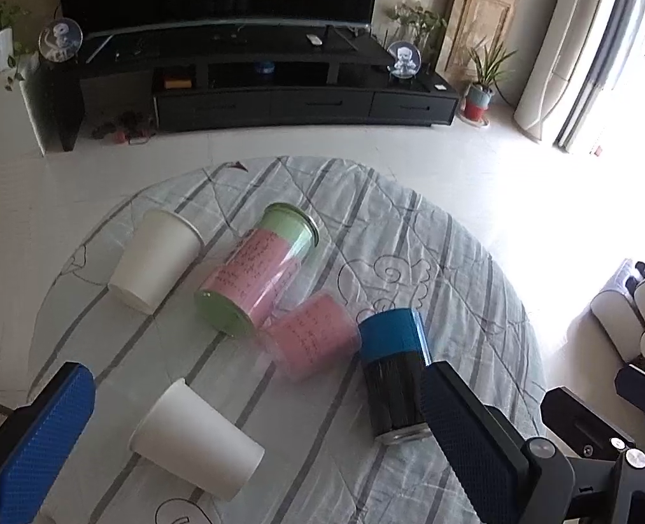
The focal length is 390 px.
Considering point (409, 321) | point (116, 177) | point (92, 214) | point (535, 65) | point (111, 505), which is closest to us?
point (111, 505)

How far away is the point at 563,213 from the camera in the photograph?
186.0 cm

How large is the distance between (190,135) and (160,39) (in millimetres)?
476

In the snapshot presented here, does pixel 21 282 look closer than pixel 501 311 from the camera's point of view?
No

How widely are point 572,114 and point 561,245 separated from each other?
3.830 feet

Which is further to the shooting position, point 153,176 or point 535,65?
point 535,65

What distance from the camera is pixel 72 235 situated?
3.984ft

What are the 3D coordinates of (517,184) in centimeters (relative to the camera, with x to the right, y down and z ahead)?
(107.0, -39.7, 190.7)

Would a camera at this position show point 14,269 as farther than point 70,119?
No

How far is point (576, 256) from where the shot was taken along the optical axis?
166.4 centimetres

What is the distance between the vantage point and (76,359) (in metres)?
0.309

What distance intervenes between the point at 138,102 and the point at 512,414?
6.727 feet

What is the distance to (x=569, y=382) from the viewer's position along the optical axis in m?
1.229

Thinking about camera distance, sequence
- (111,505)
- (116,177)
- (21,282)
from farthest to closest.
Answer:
1. (116,177)
2. (21,282)
3. (111,505)

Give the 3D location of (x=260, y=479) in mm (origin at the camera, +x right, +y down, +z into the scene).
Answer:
(-44, 181, 287)

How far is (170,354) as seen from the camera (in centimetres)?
33.8

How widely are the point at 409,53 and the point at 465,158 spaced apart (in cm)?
61.0

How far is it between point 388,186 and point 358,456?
35.8 cm

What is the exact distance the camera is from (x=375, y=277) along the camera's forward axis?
0.437 meters

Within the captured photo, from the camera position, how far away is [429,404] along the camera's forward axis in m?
0.109

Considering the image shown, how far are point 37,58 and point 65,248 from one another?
3.187ft

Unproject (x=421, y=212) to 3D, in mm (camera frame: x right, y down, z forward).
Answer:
(136, -65, 519)

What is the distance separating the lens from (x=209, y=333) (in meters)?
0.360
